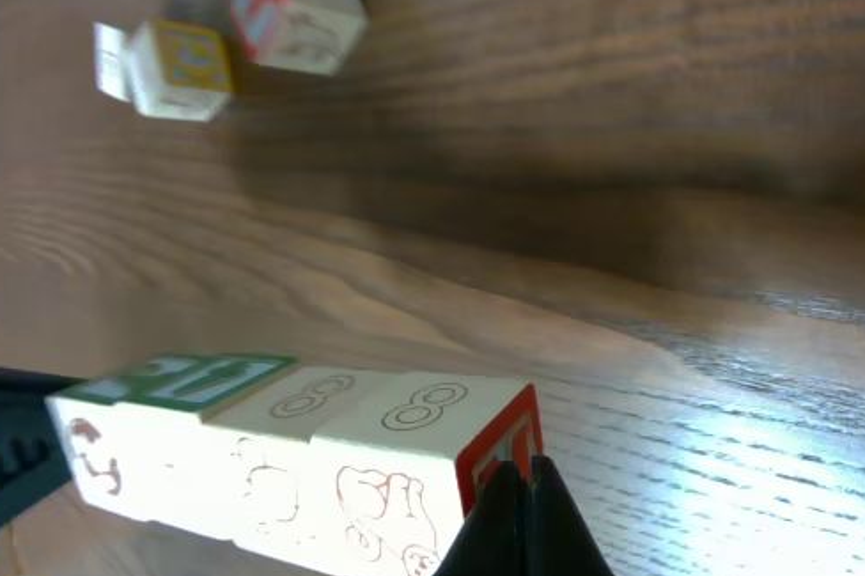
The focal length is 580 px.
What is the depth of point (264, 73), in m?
0.238
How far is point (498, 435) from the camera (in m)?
0.099
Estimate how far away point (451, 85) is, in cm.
17.7
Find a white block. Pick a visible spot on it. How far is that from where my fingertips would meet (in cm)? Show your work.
Where the fingertips would meet: pixel (507, 506), depth ≈ 9.5 cm
White block: pixel (410, 451), depth ≈ 9.0 cm
Ahead = object depth - fingertip depth = 9.0 - 9.5 = -0.5 cm
Right of the fingertips ≈ -1.5 cm
Down from the fingertips ≈ -1.0 cm
Distance = √(ahead² + right² + down²) = √((-0.5)² + (-1.5)² + (-1.0)²) = 1.9 cm
